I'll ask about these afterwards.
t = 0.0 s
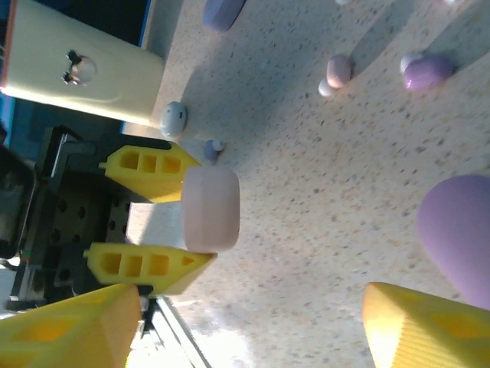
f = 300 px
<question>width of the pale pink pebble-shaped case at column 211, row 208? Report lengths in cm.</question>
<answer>around 2.8 cm</answer>
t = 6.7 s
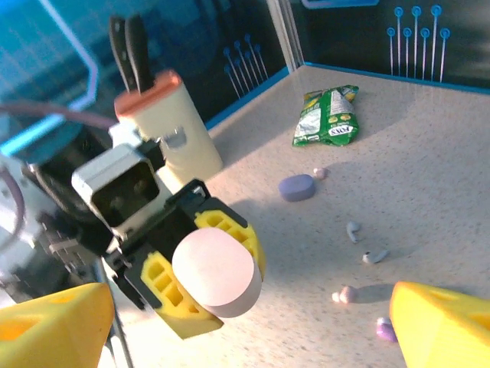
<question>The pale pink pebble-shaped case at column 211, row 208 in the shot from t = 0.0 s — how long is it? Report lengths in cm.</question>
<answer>around 4.4 cm</answer>
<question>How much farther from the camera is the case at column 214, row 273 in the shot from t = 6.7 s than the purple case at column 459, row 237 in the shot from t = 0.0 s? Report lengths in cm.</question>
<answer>5.3 cm</answer>
